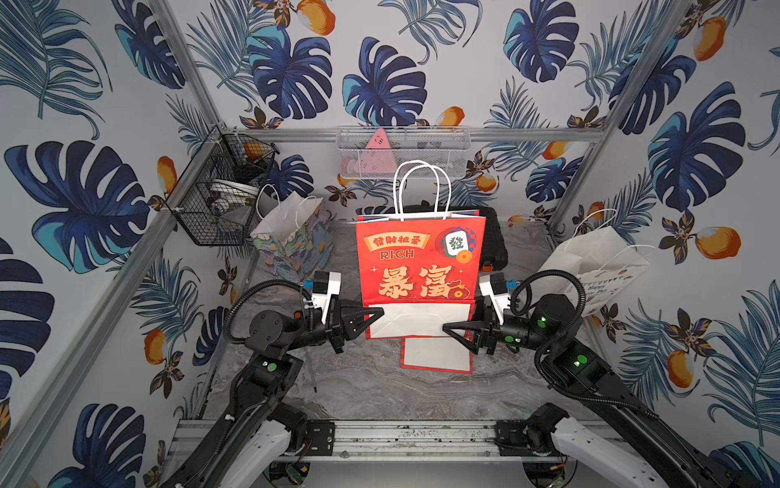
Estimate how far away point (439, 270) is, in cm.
53.6
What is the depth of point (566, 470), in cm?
72.1
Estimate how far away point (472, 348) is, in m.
0.574
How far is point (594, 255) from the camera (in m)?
0.955
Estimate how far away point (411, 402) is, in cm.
82.1
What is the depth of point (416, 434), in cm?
77.2
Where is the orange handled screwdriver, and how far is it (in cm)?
(307, 353), 90.6 cm
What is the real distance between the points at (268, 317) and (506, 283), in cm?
41.9
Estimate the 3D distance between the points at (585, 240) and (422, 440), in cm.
70.8
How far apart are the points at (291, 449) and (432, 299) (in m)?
0.480
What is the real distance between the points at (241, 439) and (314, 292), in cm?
25.2
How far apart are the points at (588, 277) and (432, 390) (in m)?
0.506
